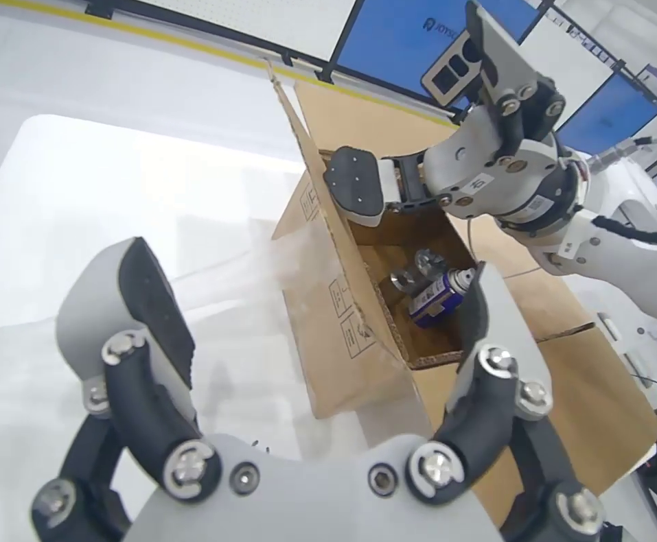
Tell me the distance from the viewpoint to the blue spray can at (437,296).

414 mm from the camera.

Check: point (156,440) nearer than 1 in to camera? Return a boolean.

False

